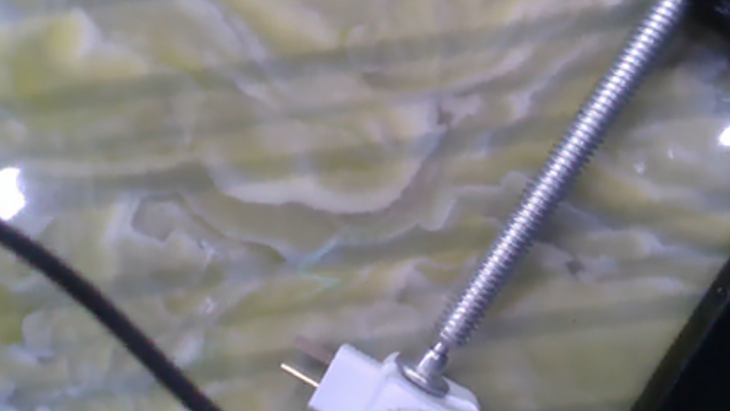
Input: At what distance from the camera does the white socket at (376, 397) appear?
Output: About 297 millimeters.
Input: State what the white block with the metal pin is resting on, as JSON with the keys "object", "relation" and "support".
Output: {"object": "white block with metal pin", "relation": "on", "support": "marble-patterned surface"}
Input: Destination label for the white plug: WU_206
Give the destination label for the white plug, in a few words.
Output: WU_206
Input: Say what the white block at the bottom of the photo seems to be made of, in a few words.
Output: White plastic
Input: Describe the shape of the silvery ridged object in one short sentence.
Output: It is a long, thin, straight cylinder with ridges along its length.
